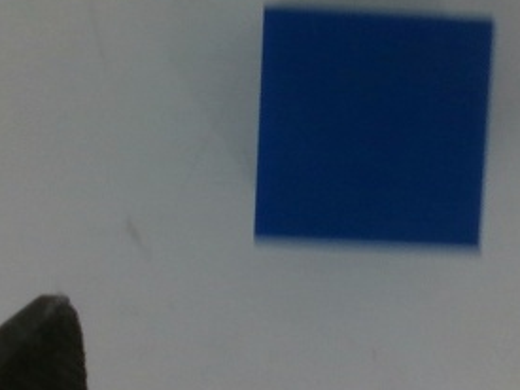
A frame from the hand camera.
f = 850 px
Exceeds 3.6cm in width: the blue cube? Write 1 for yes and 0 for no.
1
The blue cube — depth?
18.6cm
